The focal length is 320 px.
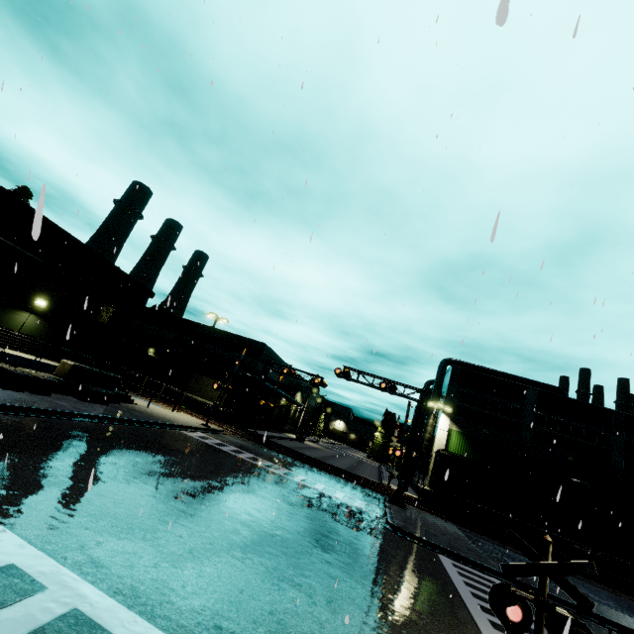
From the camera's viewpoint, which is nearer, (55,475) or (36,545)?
(36,545)

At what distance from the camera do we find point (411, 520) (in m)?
19.6

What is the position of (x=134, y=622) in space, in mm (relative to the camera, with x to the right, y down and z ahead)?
(-2750, 4598, 4770)

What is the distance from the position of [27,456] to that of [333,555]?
9.69 meters

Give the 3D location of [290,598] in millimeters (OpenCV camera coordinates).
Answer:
(-572, 6140, 6906)

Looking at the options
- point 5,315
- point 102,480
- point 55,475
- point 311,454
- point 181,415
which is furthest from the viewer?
point 311,454

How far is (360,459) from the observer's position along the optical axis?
72750 mm

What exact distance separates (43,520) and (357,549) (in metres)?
9.78

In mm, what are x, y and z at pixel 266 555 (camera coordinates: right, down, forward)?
(-1346, 6412, 8531)

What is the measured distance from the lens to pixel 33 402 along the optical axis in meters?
14.2

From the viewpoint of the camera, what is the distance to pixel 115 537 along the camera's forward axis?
6.77 meters

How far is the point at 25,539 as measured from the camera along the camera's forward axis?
5.69 m

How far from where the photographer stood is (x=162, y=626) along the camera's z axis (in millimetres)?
4895

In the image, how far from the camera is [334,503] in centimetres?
1766

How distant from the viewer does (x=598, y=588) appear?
68.3 ft

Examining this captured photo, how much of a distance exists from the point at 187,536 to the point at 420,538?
42.1 ft

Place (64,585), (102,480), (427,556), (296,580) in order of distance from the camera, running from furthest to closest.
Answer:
(427,556) → (102,480) → (296,580) → (64,585)

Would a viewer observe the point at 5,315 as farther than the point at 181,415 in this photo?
No

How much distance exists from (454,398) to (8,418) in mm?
36627

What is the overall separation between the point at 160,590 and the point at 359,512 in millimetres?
14431

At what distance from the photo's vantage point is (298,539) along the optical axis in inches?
413

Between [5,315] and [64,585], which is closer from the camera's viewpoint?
[64,585]

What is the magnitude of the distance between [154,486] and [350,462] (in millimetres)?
47343
